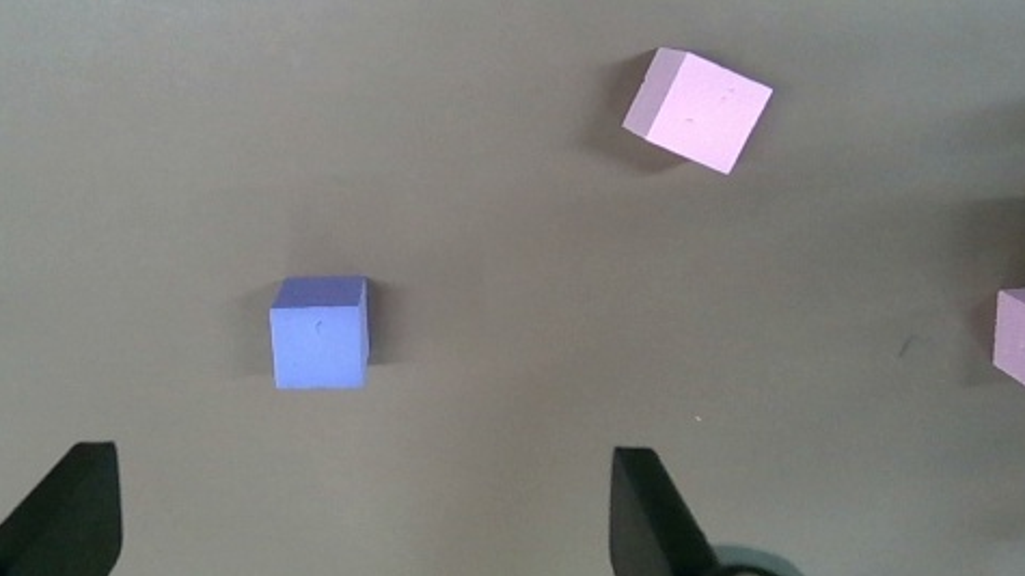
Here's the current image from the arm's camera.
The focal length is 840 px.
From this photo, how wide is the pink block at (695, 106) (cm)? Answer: approximately 7.6 centimetres
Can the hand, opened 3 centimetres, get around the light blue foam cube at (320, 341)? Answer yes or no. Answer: no
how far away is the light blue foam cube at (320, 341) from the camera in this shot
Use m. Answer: approximately 0.566 metres
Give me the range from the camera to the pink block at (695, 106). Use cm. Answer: approximately 52.2 centimetres
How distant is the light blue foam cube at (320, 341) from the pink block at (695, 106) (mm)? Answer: approximately 289 millimetres
